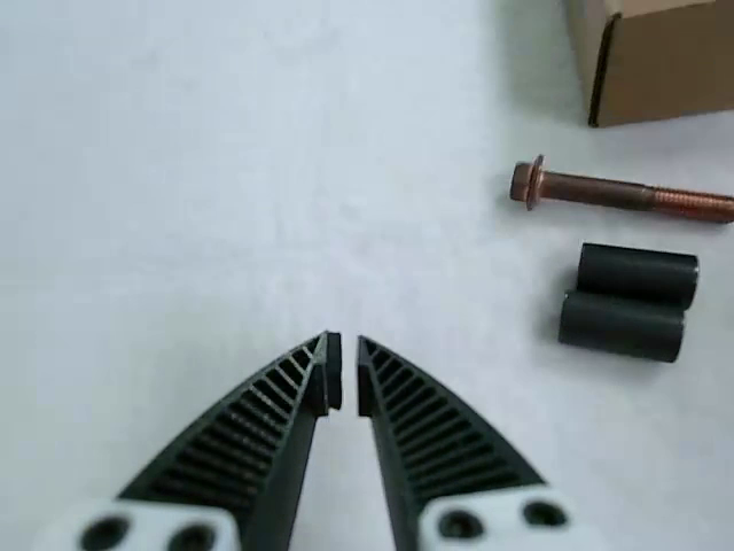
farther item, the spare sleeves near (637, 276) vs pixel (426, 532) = the spare sleeves near (637, 276)
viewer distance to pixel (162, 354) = 21.4cm
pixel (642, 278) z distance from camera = 15.9cm
